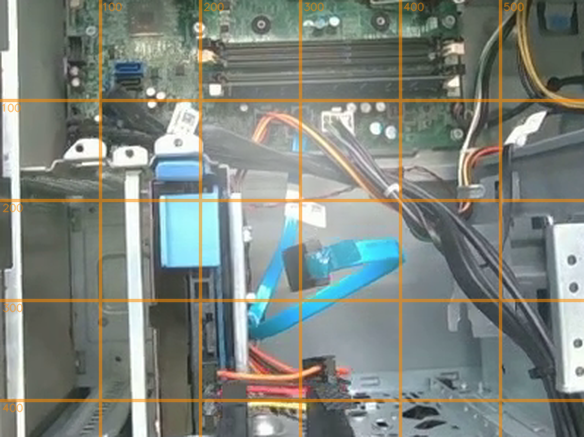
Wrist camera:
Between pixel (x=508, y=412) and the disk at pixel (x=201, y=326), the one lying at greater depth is pixel (x=508, y=412).
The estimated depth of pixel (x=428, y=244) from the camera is 38.2 centimeters.
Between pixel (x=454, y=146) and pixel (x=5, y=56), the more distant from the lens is pixel (x=454, y=146).
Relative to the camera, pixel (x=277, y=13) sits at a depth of 35.6 centimeters.
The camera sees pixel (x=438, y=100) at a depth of 36.7 centimeters.
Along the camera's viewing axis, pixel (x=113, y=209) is 35.6 centimeters out.
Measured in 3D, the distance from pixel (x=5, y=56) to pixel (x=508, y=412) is 29.7 centimeters.
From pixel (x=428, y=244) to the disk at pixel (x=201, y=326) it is 20.8 centimeters.
